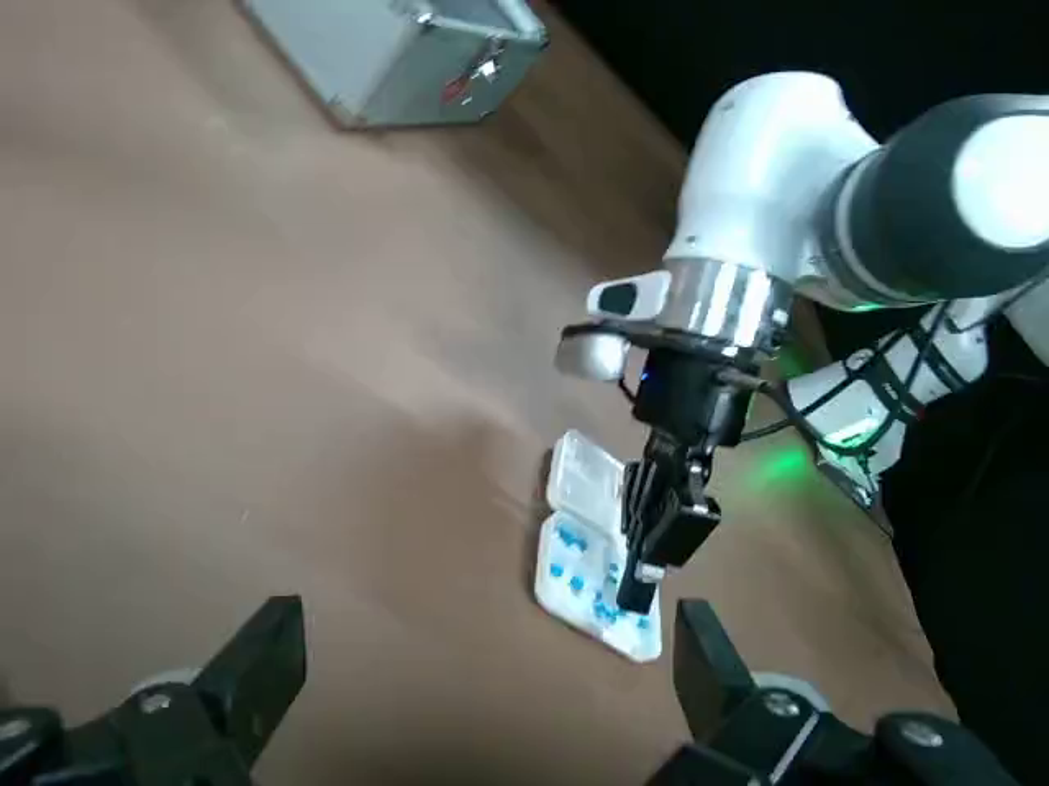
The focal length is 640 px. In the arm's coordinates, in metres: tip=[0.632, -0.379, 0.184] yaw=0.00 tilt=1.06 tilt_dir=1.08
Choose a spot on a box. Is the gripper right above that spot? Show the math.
Box: pixel (584, 555)
Spot straight below the gripper: (233, 753)
Gap right in the image ≈ 0.194 m
Gap up in the image ≈ 0.154 m
Image right, in the arm's axes = (cos(yaw), sin(yaw)) = (cos(0.00), sin(0.00)) = (1.000, 0.000)
Image up, in the arm's axes = (-sin(yaw), cos(yaw)) = (0.000, 1.000)
Move = gap right × image right + gap up × image up = 0.194 × (1.000, 0.000) + 0.154 × (0.000, 1.000) = (0.194, 0.154) m
Target = tip + move = (0.632, -0.379) + (0.194, 0.154) = (0.826, -0.225) m
Length of the move = √(0.194² + 0.154²) = 0.248 m
Lined up (within 0.02 m)? 0.248 ≥ 0.02, so no
